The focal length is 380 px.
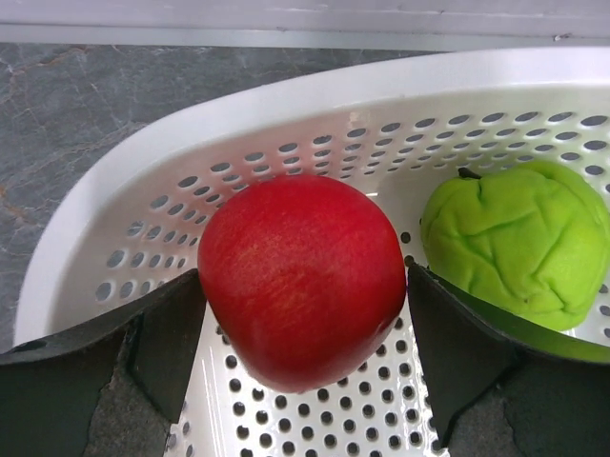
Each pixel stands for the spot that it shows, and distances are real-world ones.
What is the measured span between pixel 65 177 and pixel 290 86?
14.6cm

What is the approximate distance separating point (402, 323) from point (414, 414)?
47 mm

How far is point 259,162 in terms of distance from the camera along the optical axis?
128 millimetres

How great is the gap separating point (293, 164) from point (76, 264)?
0.077 meters

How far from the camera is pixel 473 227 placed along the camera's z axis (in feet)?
0.432

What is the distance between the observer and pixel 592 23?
0.622 feet

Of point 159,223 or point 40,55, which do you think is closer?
point 159,223

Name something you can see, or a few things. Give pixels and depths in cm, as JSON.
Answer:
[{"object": "white basket", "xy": [124, 190], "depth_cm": 10.4}, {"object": "apple", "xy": [295, 238], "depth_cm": 11.4}, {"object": "green fruit", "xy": [519, 238], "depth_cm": 12.4}]

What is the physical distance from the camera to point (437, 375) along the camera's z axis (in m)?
0.115

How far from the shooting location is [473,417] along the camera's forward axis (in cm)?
9.0

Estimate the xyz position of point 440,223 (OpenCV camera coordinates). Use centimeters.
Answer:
(5.0, -0.3, 14.2)

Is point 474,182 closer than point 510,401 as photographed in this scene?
No

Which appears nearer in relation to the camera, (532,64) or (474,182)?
(532,64)

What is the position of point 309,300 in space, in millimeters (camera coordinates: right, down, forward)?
(0, 21, 110)

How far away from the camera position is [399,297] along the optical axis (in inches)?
4.99

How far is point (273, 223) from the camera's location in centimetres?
11.6

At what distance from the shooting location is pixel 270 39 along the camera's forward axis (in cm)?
19.0
